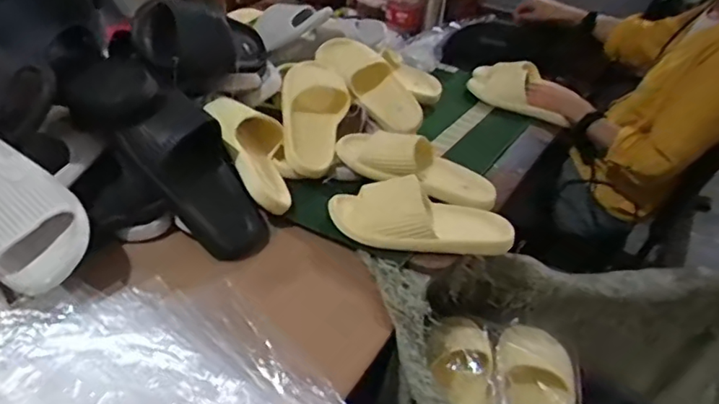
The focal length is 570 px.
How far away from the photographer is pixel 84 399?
531 millimetres

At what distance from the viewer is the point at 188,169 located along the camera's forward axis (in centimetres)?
73.7

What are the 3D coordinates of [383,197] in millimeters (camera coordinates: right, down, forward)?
(35, -7, 812)

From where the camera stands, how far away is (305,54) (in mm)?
1262

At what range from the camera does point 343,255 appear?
794mm

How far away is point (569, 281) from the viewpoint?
2.940 feet

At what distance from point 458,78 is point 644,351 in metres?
0.766

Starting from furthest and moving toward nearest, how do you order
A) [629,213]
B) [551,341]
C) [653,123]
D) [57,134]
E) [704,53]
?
[629,213], [653,123], [704,53], [551,341], [57,134]

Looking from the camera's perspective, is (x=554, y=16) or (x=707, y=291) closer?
(x=707, y=291)

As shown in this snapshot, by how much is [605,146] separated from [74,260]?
3.587 feet

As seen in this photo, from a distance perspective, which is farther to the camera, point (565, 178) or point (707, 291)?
point (565, 178)

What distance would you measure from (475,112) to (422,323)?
0.640 meters

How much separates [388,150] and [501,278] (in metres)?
0.273

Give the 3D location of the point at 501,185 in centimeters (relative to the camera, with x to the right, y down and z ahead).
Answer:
(27.1, -3.1, 108.0)

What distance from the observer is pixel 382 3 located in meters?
1.763

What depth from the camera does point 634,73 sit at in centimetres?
157.2

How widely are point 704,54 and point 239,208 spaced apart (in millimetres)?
867

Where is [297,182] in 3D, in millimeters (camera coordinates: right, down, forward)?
(-100, -31, 908)

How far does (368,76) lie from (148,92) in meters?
0.429

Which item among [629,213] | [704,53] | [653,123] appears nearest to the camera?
[704,53]

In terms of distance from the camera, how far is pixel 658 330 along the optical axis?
0.906 meters

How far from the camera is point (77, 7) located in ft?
4.492

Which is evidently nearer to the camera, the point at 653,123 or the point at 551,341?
the point at 551,341
